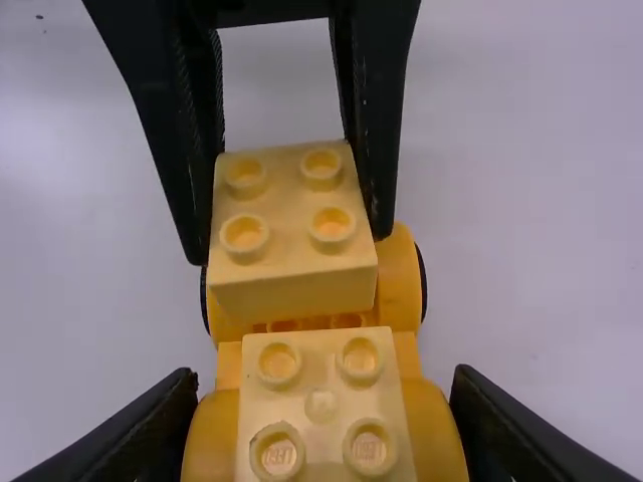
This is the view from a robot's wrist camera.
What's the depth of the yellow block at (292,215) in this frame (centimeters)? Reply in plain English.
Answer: The yellow block at (292,215) sits 9.0 cm from the camera.
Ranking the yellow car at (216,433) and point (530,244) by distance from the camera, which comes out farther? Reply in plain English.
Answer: As for the yellow car at (216,433) and point (530,244), the farther away is point (530,244).
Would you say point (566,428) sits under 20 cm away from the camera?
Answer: yes
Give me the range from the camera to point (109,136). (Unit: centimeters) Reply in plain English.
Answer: The camera is separated from point (109,136) by 19.4 cm.
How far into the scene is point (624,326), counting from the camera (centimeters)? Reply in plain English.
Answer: The z-distance from the camera to point (624,326) is 12.7 cm.
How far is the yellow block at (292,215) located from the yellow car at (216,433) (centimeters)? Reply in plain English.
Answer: The segment joining the yellow block at (292,215) and the yellow car at (216,433) has a length of 4.7 cm.
